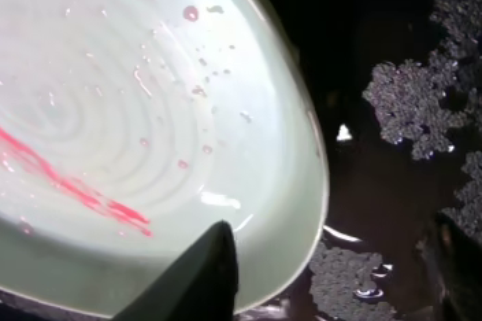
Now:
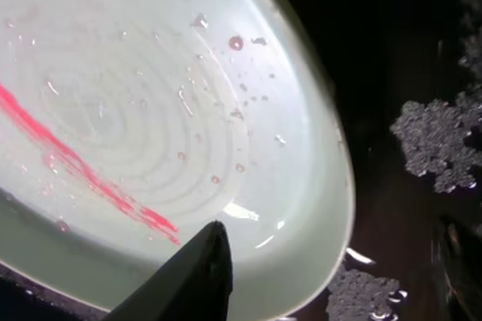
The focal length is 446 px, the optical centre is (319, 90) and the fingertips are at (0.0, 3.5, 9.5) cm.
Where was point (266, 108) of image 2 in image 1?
[229, 82]
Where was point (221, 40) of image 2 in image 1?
[174, 11]
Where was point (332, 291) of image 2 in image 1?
[314, 271]
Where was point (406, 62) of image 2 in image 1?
[373, 20]
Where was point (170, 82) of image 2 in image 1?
[123, 63]
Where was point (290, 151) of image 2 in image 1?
[258, 127]
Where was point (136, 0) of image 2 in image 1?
out of view
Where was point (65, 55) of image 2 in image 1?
[4, 40]
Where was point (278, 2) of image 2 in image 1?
out of view
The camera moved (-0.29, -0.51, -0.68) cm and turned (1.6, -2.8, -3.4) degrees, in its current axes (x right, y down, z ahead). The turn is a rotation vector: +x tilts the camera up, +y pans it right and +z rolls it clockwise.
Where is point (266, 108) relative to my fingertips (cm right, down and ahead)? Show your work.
In image 1: (229, 82)
Lens distortion: small
Corrected for the turn = (229, 82) rotated by (-1.6, 2.8, 3.4) degrees = (252, 90)
Shift in y = 90 − 108 = -18 px
Pixels from centre = 90 − 90 = 0 px
Depth = (focal length × move down − pixels from centre × move ahead) / shift = (446 × (-0.51) − 0 × (-0.68)) / (-18) = (-227.46 − 0) / (-18) = -227.46 / (-18) = 12.6 cm
Right of the camera = (x − centre x) × depth / focal length = (266 − 319) × 12.6 / 446 = -1.5 cm
Down from the camera = (y − centre y) × depth / focal length = (108 − 90) × 12.6 / 446 = 0.5 cm
From the fingertips = (right, down, depth) − fingertips = (-1.5, 0.5, 12.6) − (0.0, 3.5, 9.5) = (-1.5, -3.0, 3.1) cm
Between the fingers? no
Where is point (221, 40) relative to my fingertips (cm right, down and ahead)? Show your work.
In image 1: (174, 11)
Lens distortion: small
Corrected for the turn = (174, 11) rotated by (-1.6, 2.8, 3.4) degrees = (203, 17)
Shift in y = 17 − 40 = -23 px
Pixels from centre = 17 − 90 = -73 px
Depth = (focal length × move down − pixels from centre × move ahead) / shift = (446 × (-0.51) − (-73) × (-0.68)) / (-23) = (-227.46 − 49.64) / (-23) = -277.1 / (-23) = 12.0 cm
Right of the camera = (x − centre x) × depth / focal length = (221 − 319) × 12.0 / 446 = -2.6 cm
Down from the camera = (y − centre y) × depth / focal length = (40 − 90) × 12.0 / 446 = -1.3 cm
From the fingertips = (right, down, depth) − fingertips = (-2.6, -1.3, 12.0) − (0.0, 3.5, 9.5) = (-2.6, -4.8, 2.5) cm
Between the fingers? no
